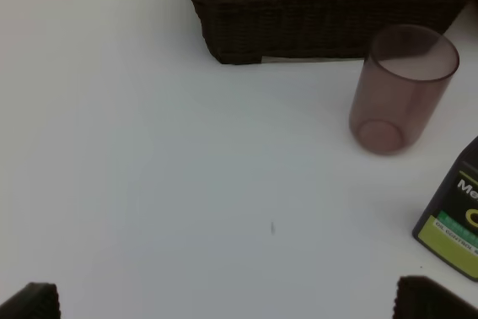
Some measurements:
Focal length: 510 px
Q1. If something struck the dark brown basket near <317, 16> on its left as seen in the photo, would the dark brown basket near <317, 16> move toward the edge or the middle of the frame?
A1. the edge

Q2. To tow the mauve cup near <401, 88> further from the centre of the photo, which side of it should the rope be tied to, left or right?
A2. right

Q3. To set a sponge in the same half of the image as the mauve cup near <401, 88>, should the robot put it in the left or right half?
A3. right

